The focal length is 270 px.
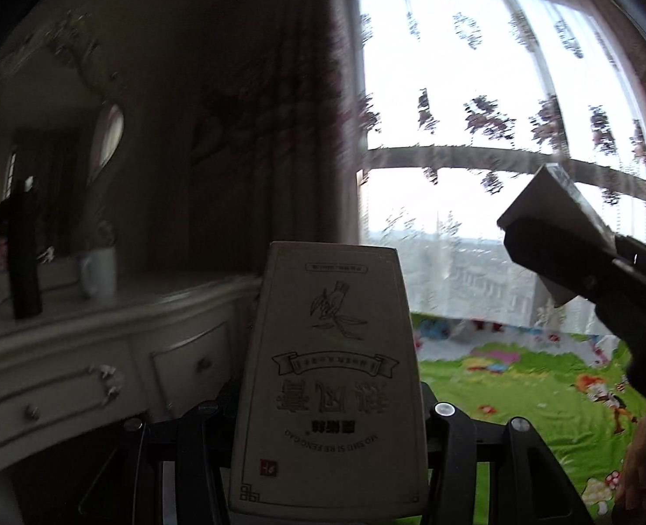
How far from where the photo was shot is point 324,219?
0.63 meters

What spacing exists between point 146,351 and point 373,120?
0.88 m

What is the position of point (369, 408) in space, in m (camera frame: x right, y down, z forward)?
(0.012, 0.039, 0.064)

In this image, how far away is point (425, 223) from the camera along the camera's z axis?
0.79m

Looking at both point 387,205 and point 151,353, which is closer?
point 151,353

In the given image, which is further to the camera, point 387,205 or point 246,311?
point 387,205

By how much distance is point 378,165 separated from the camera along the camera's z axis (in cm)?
83.0

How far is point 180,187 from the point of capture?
866 millimetres

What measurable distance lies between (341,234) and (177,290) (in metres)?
0.38

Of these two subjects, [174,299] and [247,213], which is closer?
[174,299]

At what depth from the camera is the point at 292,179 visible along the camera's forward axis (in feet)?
2.11

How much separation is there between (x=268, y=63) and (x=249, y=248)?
57.8cm

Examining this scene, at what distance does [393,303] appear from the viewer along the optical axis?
0.290ft

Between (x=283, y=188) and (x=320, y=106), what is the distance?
0.24 metres

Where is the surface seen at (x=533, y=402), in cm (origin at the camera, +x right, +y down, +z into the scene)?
(41.4, 26.1, 35.0)

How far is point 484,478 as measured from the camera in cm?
21.3

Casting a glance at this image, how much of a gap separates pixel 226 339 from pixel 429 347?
1.723 feet

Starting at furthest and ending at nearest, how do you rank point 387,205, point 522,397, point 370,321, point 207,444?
1. point 387,205
2. point 522,397
3. point 370,321
4. point 207,444

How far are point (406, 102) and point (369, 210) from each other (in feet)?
1.32

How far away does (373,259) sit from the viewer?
10.1 centimetres

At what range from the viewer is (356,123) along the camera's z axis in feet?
2.39

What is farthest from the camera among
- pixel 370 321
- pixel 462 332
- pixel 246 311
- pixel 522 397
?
pixel 462 332

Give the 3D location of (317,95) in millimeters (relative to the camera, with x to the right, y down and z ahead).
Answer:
(-14, -439, 609)
